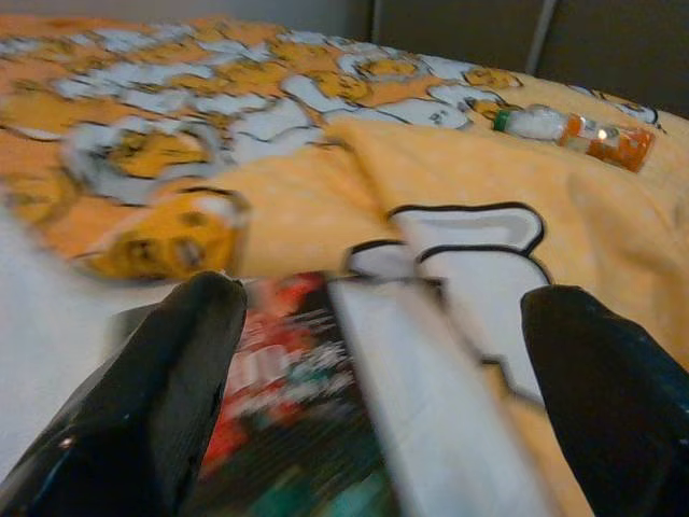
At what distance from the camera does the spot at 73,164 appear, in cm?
45.7 centimetres.

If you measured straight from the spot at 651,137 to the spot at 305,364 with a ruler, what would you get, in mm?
540 millimetres.

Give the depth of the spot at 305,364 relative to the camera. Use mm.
272 millimetres.

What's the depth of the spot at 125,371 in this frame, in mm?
64 millimetres.

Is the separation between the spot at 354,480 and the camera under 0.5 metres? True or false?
True.

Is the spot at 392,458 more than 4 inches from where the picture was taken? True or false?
True.

